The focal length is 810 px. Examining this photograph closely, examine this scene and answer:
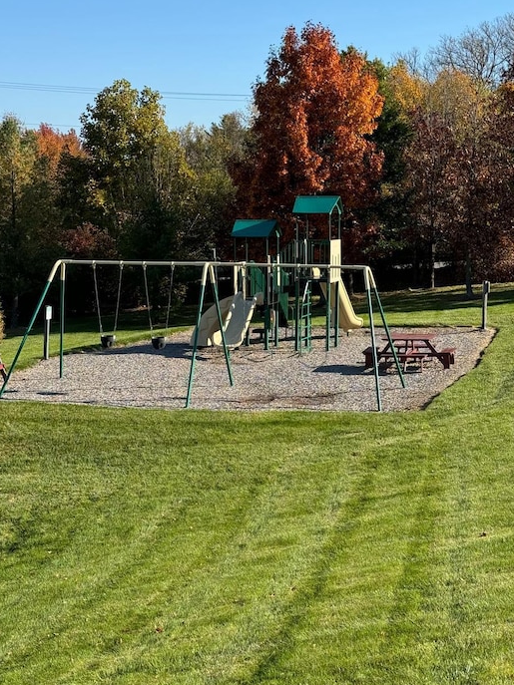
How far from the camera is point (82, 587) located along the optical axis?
7.03 m

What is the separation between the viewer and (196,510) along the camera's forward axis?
886 centimetres

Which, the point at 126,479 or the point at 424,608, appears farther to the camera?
the point at 126,479

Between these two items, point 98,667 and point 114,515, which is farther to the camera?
point 114,515

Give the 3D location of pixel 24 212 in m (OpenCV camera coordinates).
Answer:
(-10.45, -5.83, 35.83)

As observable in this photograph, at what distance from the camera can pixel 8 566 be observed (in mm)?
7849

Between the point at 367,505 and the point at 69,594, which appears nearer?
the point at 69,594

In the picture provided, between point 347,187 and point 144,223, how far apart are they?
7996 millimetres

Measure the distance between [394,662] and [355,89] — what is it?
1089 inches

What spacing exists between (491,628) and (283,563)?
227 centimetres

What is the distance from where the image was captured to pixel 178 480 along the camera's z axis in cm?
988

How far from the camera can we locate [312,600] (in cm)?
602

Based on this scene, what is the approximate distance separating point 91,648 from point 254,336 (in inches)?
679

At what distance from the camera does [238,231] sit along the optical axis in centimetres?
2121

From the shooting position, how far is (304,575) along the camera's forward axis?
21.6 feet

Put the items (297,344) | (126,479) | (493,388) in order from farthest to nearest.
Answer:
(297,344), (493,388), (126,479)

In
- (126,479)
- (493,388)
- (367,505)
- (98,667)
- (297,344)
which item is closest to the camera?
(98,667)

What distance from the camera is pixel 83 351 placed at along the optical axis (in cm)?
2015

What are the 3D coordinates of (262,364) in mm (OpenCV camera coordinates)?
(130, 480, 17751)

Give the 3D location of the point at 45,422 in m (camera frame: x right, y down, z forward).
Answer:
(-3.23, 1.22, 12.25)

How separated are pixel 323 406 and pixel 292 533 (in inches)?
213

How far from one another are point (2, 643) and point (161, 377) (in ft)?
32.7

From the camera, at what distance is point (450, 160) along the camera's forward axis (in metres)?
31.5
